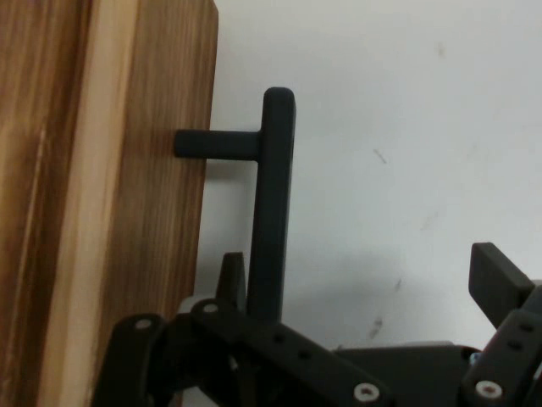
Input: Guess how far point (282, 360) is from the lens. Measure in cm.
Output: 10.8 cm
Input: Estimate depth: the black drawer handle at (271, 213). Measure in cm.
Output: 21.8 cm
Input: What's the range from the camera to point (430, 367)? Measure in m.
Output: 0.111 m
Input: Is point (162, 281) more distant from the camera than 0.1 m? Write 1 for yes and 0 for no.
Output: 1
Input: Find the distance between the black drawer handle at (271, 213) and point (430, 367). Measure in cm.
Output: 11.6 cm
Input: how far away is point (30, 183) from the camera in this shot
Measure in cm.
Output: 17.6 cm
